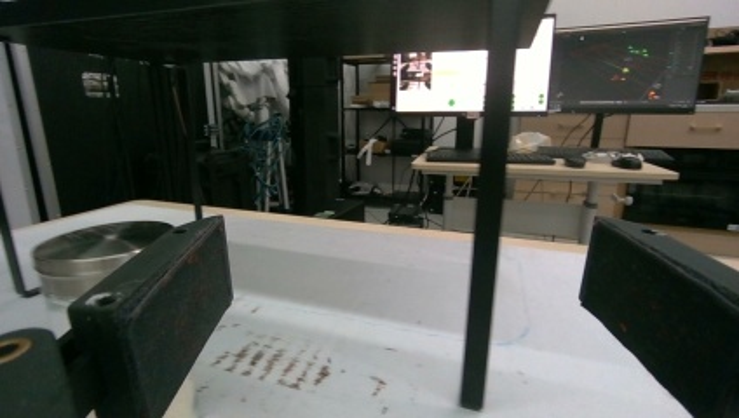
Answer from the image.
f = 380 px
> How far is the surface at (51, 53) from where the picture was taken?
1559 millimetres
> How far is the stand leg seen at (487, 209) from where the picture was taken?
167 millimetres
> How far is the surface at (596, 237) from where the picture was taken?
92 millimetres
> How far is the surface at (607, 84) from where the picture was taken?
1371 millimetres
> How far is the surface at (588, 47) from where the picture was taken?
1377 millimetres
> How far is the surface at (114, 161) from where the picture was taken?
1826 millimetres
